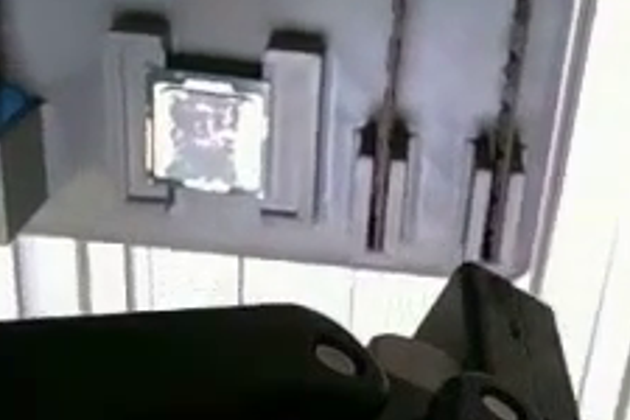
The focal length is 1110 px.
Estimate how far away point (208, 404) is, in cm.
9.8
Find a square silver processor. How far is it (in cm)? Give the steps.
Location: (205, 124)
Edges: (149, 128), (266, 136)
Span in the image = √((266 − 149)² + (136 − 128)²) = 117 px
Physical span ≈ 3.6 cm
Depth = focal length × physical span ÷ span in the image = 1110 × 3.6 ÷ 117 = 34.2 cm
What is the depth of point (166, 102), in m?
0.332
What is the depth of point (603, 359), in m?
0.399
